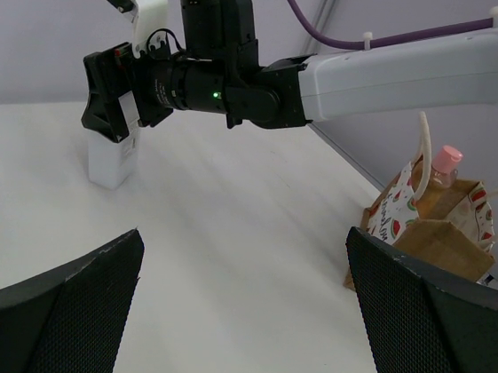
Operator: Does the bag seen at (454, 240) lie left or right of the jaws?
Robot: right
Operator: By how much should the gripper move forward to bring its tips level with the bag? Report lengths in cm.
Robot: 15.1
